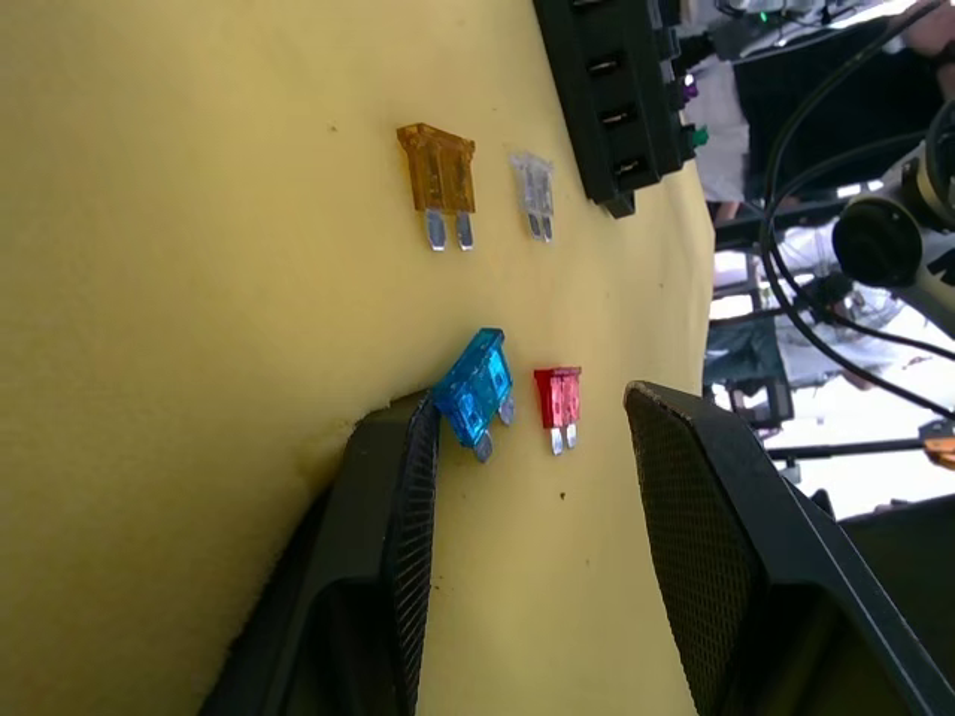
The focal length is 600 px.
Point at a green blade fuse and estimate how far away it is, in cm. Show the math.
Pixel: (439, 155)
Edges: (436, 129), (436, 249)
Span in the image = 249 - 129 = 120 px
Real span ≈ 2.2 cm
Depth = focal length × real span / span in the image = 600 × 2.2 / 120 = 11.0 cm
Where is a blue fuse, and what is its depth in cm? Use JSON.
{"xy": [475, 387], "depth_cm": 10.2}
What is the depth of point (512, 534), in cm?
11.4
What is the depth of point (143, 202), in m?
0.06
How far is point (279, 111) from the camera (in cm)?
8.0
